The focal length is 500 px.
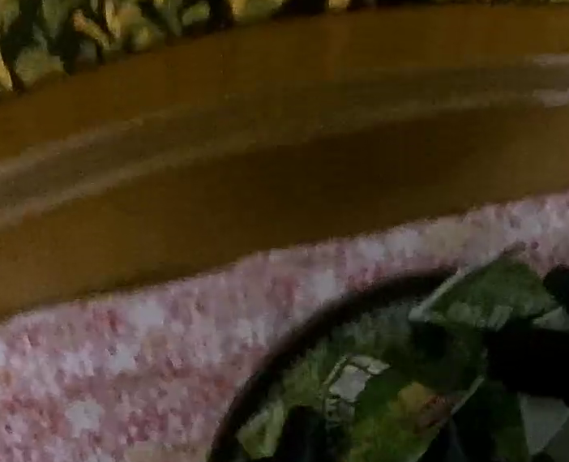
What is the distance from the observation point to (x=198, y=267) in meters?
0.165

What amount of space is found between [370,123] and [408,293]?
6.0 centimetres

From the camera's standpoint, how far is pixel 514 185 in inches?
6.68

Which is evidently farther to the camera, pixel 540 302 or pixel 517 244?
pixel 517 244

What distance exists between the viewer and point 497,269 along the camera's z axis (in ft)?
0.437

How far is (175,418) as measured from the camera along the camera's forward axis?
0.152m

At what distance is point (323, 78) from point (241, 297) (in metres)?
0.075

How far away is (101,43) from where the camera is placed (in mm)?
144

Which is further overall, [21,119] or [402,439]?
[21,119]

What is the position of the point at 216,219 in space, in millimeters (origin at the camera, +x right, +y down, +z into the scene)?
(-21, -4, 153)

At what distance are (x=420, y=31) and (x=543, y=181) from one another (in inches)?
2.98

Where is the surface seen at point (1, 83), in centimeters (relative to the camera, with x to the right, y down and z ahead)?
(-9.6, -5.1, 14.2)

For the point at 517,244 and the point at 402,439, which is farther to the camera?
the point at 517,244

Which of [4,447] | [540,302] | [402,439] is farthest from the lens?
[4,447]

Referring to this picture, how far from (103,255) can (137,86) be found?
0.053 meters

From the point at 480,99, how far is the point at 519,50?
0.090 ft

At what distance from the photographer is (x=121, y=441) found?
14.8 cm

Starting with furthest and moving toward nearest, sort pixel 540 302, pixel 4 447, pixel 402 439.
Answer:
pixel 4 447, pixel 540 302, pixel 402 439

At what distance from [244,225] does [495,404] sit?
0.303ft

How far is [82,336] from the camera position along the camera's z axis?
0.156 m

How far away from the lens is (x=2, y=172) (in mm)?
130

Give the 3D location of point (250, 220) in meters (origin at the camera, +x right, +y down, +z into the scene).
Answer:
(-0.011, -0.003, 0.156)

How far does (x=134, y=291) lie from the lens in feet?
0.531
